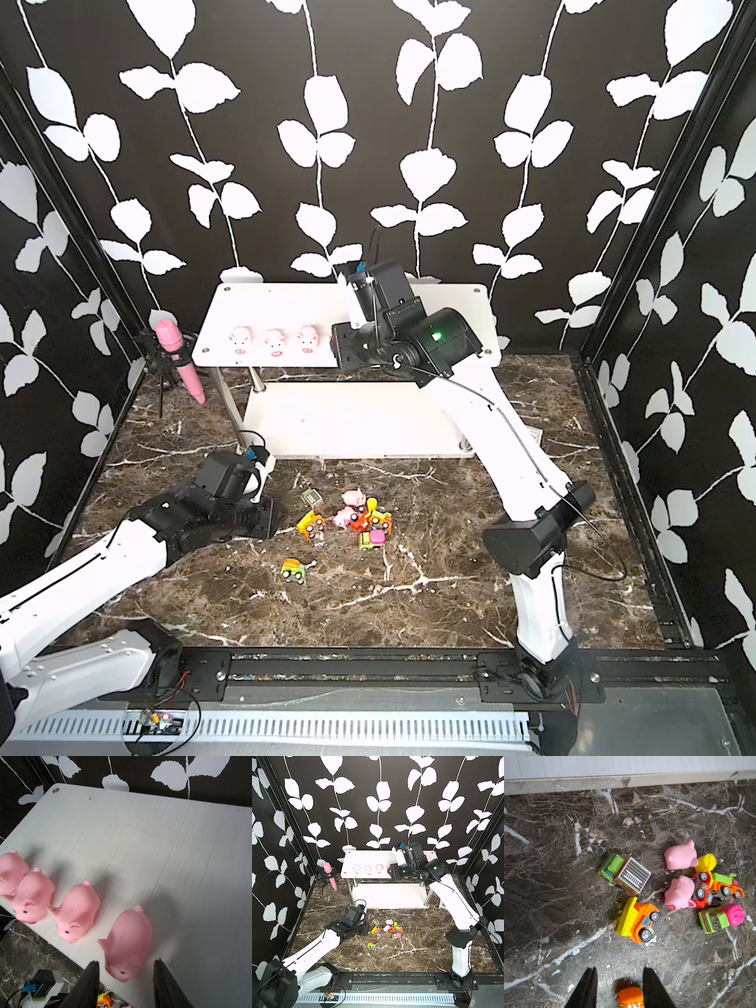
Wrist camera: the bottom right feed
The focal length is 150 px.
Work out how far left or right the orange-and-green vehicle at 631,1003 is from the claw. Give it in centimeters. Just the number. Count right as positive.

1.2

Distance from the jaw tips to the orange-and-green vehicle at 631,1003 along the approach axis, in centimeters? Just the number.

3.1

